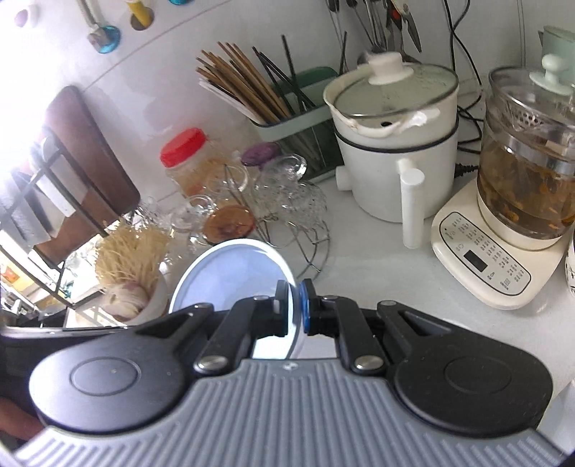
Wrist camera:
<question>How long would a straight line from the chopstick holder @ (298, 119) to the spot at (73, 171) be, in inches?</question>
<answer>Roughly 16.7 in.</answer>
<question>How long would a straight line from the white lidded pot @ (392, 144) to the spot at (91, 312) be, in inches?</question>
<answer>Roughly 26.4 in.</answer>
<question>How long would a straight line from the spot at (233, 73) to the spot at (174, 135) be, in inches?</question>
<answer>Roughly 7.6 in.</answer>
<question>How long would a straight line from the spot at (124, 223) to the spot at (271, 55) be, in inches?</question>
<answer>Roughly 15.6 in.</answer>
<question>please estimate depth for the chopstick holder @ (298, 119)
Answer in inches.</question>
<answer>Roughly 15.4 in.</answer>
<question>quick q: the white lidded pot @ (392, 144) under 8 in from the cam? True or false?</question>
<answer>False.</answer>
